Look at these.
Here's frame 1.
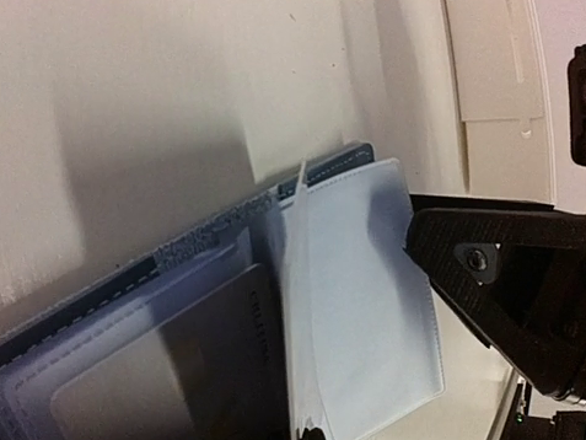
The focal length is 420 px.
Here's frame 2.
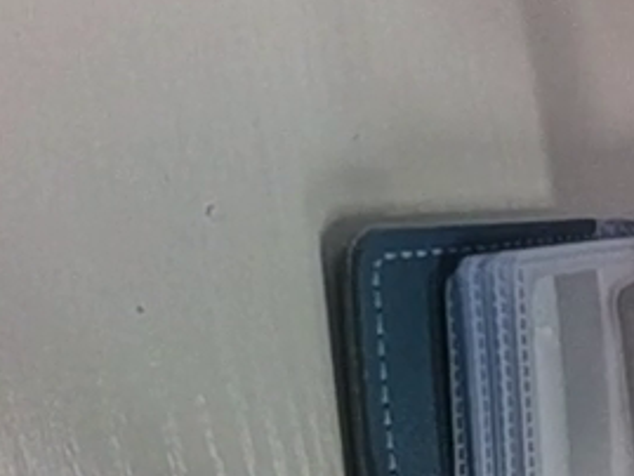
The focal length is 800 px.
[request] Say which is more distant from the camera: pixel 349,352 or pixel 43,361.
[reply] pixel 349,352
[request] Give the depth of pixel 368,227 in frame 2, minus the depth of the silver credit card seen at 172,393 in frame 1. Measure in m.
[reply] 0.027 m
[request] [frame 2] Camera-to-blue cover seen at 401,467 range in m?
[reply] 0.098 m
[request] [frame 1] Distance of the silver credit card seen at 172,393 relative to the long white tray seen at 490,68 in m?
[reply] 0.273 m
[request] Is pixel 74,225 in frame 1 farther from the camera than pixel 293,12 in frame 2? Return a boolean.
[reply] false
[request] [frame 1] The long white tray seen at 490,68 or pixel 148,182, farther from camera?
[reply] the long white tray seen at 490,68
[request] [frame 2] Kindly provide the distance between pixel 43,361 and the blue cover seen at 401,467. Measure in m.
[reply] 0.047 m
